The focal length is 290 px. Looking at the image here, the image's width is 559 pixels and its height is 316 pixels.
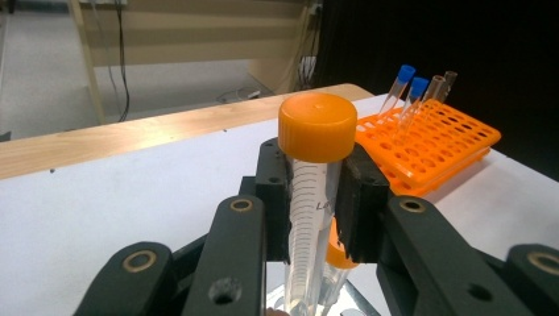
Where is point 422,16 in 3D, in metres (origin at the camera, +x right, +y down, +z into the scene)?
(0.552, -0.545, 1.092)

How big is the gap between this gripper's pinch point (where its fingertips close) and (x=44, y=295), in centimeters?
21.8

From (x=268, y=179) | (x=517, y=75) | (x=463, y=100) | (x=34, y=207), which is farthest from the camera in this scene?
(x=463, y=100)

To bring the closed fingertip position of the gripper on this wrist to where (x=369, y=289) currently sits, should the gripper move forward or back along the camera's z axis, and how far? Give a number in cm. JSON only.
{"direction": "forward", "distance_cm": 13.3}

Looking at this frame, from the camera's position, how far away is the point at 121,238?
0.244 metres

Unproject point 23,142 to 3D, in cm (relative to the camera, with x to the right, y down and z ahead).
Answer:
(-31.4, -1.9, 34.9)

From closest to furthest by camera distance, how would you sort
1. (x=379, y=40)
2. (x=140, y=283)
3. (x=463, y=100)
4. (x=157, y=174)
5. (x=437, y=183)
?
(x=140, y=283), (x=157, y=174), (x=437, y=183), (x=463, y=100), (x=379, y=40)

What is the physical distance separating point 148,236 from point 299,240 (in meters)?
0.202

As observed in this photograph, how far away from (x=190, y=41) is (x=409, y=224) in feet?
5.232

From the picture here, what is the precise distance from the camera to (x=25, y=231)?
0.236 m

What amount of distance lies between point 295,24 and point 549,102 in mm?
1293

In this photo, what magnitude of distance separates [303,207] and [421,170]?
0.278 metres

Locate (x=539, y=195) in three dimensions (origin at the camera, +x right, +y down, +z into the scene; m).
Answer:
(0.363, 0.052, 0.395)

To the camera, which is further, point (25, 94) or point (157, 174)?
point (25, 94)

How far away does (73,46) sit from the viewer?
2.321 metres

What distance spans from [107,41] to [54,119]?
0.584 m

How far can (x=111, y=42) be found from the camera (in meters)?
1.269

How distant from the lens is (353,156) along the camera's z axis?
3.66 inches

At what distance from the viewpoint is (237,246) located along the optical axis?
59mm

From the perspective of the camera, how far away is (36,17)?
2744mm

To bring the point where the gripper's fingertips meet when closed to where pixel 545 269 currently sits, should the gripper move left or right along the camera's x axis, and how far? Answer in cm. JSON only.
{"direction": "right", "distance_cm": 4.3}

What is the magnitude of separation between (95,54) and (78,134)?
3.729 feet

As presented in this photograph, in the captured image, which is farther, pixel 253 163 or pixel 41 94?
pixel 41 94

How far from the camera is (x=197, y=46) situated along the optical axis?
4.884 ft

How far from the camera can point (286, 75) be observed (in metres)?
1.933

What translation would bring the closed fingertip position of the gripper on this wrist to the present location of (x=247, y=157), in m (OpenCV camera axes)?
(-0.050, -0.003, 0.252)

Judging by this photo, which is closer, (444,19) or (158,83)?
(444,19)
